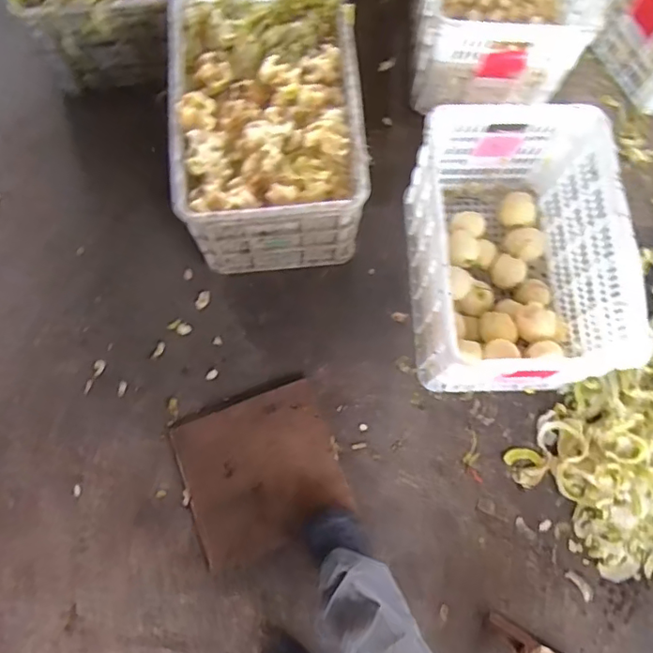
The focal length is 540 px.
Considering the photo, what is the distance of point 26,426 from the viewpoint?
1.117 metres

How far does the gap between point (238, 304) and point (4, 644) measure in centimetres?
79.6

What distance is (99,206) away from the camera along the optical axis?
1.293m

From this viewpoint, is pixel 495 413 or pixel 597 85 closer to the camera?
pixel 495 413

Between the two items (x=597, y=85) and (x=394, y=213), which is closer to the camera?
(x=394, y=213)

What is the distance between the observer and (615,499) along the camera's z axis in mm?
1114

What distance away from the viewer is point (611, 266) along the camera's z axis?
1033 mm

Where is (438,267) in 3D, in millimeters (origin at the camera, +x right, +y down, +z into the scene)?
(205, -107, 988)

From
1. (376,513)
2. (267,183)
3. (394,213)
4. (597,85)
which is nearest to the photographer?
(267,183)

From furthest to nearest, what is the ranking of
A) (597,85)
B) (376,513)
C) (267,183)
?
1. (597,85)
2. (376,513)
3. (267,183)

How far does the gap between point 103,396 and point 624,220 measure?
1.098 meters

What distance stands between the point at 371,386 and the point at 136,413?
50.5 centimetres

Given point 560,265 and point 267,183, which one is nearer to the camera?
point 267,183

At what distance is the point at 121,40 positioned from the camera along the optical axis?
1.159 metres

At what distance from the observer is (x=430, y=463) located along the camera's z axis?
114.6 centimetres

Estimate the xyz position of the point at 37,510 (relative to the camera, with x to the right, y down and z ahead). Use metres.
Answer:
(-0.578, 0.369, 1.097)

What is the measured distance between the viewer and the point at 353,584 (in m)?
0.888

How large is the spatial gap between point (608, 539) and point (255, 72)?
1.200 m

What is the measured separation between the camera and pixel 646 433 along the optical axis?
1.132 meters

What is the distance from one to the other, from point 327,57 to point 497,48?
1.297 ft

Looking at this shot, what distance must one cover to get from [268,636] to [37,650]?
43.7cm

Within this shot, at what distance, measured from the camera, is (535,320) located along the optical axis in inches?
43.61

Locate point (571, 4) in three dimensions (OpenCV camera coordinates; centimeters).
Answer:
(56.1, -73.7, 122.2)
